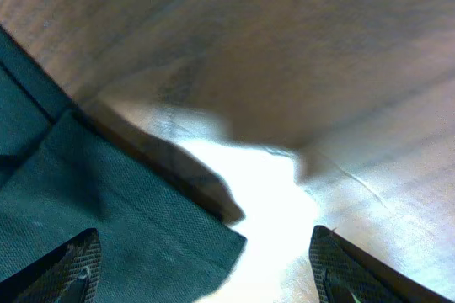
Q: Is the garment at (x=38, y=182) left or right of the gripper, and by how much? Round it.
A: Around 0.07 meters left.
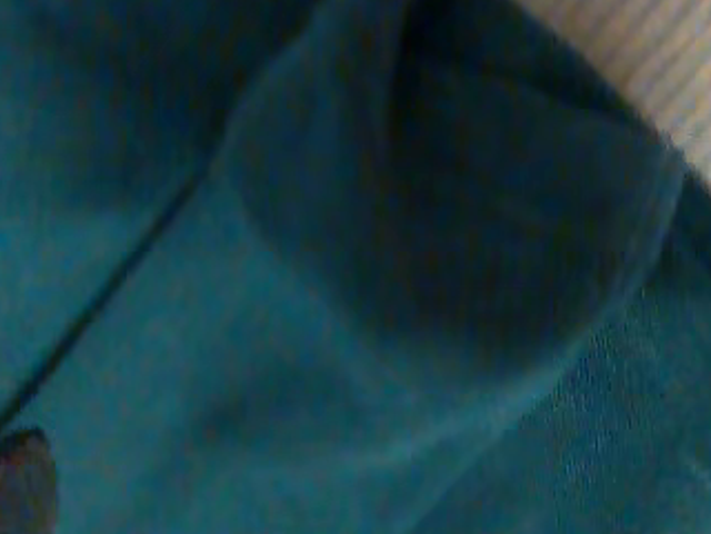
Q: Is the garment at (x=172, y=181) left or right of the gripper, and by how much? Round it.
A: Around 0.05 meters left.
